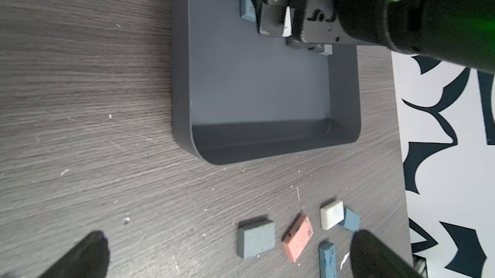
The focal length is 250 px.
How far in front of the tool tip does the storage box at x=256, y=89 sit along the approach axis, ignoring sideways offset?
About 0.193 m.

is the gripper right of the storage box at x=256, y=89
Nope.

